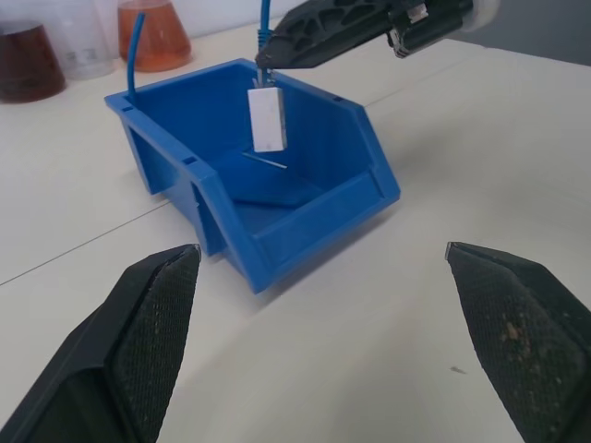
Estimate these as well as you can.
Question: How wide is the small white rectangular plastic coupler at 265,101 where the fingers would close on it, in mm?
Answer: 20 millimeters

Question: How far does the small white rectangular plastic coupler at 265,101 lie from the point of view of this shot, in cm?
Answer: 21 centimeters

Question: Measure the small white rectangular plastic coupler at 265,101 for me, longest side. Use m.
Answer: 0.04 meters

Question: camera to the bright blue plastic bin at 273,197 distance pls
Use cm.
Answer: 29 centimeters

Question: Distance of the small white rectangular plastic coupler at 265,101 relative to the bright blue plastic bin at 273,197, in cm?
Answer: 9 centimeters

